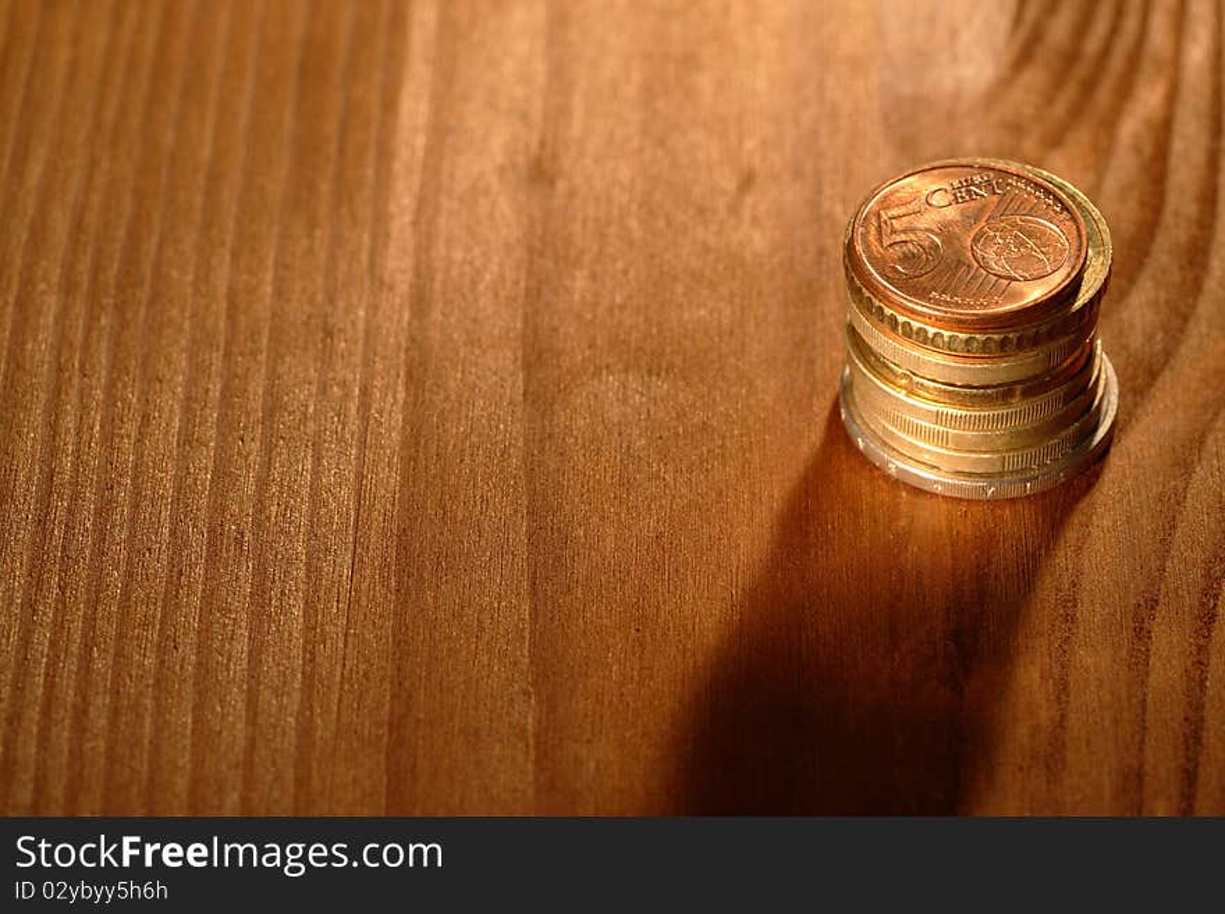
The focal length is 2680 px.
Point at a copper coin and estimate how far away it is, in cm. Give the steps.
Pixel: (969, 244)
Opposite edges: (849, 241), (1086, 249)
Apparent span = √((1086 - 849)² + (249 - 241)²) = 237 px
True span ≈ 2.1 cm
Depth = focal length × true span / apparent span = 2680 × 2.1 / 237 = 23.7 cm
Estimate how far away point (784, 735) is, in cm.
24.0
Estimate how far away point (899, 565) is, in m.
0.249
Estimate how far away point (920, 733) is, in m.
0.240
